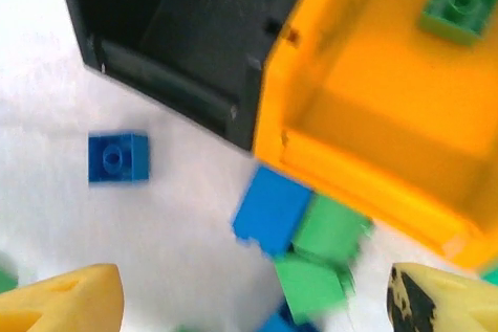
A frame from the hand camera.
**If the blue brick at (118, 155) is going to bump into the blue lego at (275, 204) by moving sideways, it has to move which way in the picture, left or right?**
Right

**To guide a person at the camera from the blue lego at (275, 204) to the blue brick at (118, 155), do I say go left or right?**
Left

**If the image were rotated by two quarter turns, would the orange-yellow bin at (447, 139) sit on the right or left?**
Left

